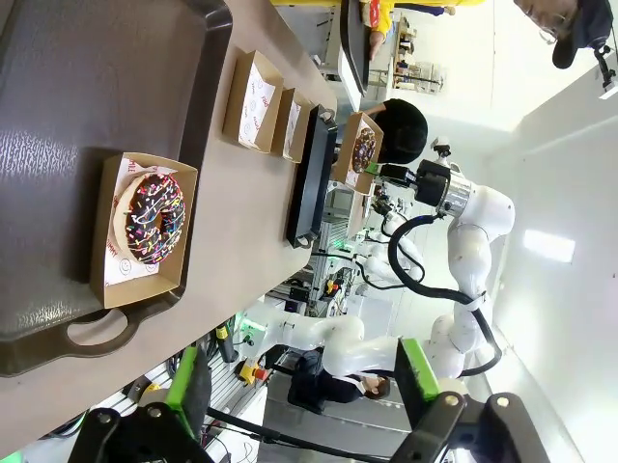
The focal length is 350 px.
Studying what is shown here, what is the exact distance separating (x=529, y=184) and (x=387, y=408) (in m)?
3.367

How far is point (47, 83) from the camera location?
19.8 cm

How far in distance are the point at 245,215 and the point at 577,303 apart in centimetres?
267.2

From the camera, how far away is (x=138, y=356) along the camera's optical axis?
39.2 centimetres

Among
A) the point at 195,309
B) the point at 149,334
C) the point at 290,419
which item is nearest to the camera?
the point at 149,334

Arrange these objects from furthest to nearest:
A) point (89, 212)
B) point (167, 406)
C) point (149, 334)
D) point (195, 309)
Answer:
point (195, 309)
point (149, 334)
point (89, 212)
point (167, 406)

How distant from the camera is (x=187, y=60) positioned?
1.189 ft

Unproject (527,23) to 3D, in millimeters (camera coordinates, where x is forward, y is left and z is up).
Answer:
(3434, -2985, 2890)

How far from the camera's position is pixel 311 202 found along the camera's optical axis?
105.9 cm

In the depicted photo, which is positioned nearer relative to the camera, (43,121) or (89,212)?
(43,121)

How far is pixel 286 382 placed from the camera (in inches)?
146.79

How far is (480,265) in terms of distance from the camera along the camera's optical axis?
2.169ft

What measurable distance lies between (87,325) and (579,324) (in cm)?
284.7

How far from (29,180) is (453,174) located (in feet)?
2.328

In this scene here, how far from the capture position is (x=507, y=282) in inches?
139.37

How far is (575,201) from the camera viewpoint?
7.930 ft

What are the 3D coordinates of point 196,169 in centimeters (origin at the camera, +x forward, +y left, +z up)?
(41.1, 13.7, 8.2)

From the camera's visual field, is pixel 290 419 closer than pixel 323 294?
No

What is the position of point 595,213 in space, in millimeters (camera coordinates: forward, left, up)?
(2069, -2246, 175)

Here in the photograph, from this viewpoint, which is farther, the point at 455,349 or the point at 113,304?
the point at 455,349

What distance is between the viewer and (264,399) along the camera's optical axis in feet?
4.584

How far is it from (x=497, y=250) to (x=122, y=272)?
14.403ft

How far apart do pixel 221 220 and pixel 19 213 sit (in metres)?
0.355
